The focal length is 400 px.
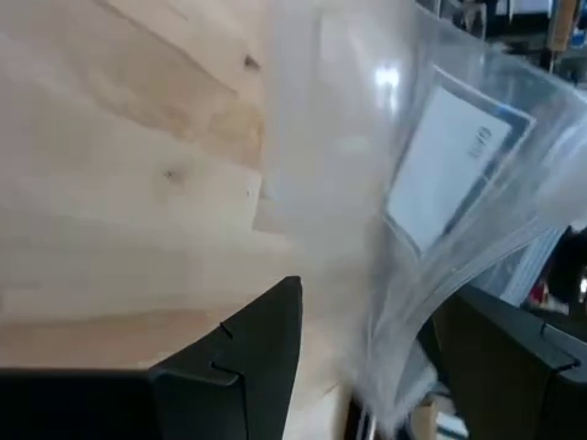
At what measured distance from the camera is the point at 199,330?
0.916 feet

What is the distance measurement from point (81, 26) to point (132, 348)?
16.7cm

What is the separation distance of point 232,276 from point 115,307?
9.6 centimetres

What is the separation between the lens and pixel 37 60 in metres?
0.17

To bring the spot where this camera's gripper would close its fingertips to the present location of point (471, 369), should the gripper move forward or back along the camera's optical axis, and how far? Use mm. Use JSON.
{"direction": "back", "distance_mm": 29}

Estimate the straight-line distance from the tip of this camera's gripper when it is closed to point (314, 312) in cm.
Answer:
33.5

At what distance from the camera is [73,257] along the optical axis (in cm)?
19.5

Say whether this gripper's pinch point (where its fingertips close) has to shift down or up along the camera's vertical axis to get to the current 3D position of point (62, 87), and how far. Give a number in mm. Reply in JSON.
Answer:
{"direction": "up", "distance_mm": 77}

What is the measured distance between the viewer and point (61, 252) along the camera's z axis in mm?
190

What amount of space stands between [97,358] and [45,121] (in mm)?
120

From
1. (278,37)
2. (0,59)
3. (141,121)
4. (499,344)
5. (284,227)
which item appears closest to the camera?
(499,344)

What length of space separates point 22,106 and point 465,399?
189 mm

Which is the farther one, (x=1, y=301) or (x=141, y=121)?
(x=141, y=121)

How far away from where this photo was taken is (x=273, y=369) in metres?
0.07

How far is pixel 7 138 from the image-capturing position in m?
0.17

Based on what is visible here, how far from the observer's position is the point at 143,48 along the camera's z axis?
0.21 metres

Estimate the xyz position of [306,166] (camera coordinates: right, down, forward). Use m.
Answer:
(0.013, -0.049, 0.369)

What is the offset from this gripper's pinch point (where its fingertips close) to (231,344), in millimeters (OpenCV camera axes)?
(-30, 1, -42)

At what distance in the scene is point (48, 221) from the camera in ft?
0.60

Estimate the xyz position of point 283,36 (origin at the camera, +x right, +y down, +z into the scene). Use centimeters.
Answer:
(-0.7, -14.1, 30.6)

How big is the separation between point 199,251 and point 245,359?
0.21 meters

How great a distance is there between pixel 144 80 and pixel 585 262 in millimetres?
240

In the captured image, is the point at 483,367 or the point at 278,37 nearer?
the point at 483,367

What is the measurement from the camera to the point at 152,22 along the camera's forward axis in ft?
0.69

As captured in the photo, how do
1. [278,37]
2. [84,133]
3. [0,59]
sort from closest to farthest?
[0,59], [84,133], [278,37]

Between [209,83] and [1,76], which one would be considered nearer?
[1,76]

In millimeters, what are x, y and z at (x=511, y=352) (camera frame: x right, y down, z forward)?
(37, 23, 64)
